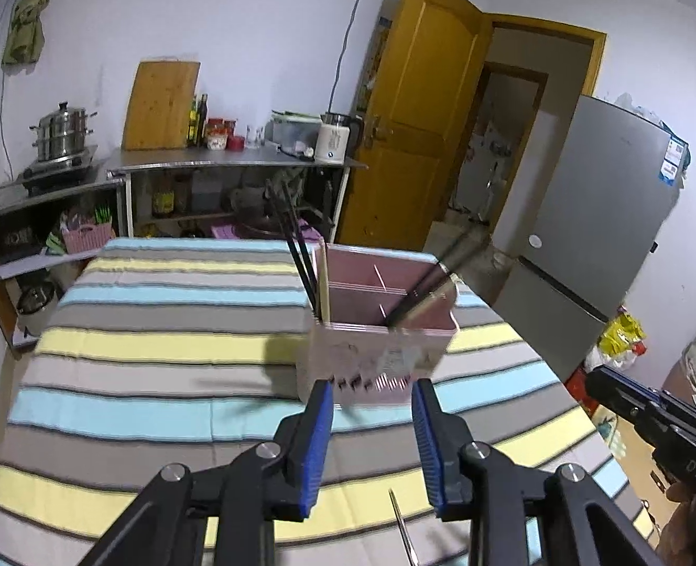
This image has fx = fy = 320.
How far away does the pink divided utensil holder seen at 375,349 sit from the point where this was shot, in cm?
~29 cm
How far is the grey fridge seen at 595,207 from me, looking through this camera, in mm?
~908 mm
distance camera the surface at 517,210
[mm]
~2778 mm
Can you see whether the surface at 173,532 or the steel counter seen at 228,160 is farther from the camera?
The steel counter seen at 228,160
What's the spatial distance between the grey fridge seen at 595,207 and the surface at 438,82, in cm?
~119 cm
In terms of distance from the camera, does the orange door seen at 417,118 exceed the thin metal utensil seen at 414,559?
Yes
